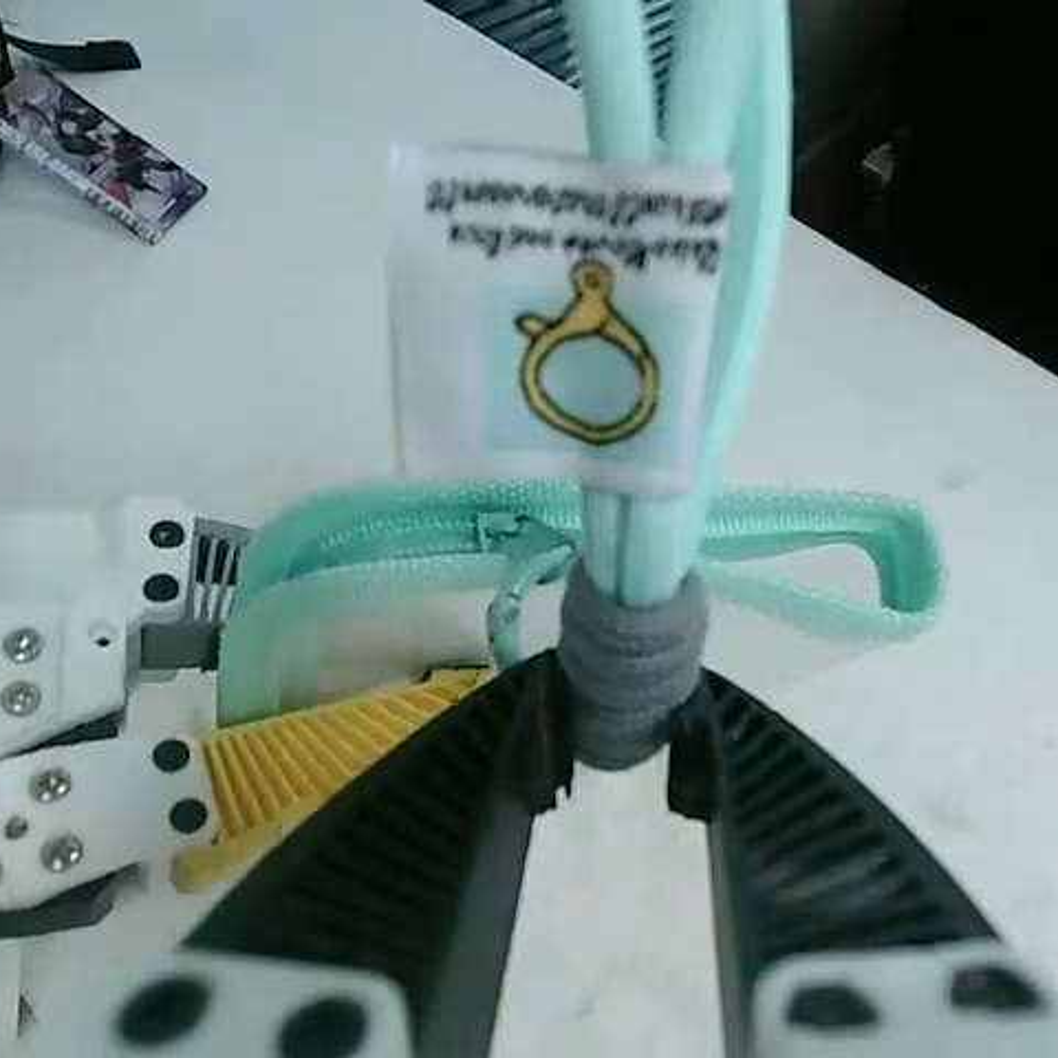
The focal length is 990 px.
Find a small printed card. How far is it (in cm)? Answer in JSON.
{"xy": [95, 144], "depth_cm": 46.4}
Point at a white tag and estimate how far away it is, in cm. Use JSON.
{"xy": [558, 320], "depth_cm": 9.3}
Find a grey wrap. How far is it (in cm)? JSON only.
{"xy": [629, 651], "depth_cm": 12.1}
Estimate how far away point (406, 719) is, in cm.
19.3
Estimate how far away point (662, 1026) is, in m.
0.318
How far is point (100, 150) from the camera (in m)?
0.464
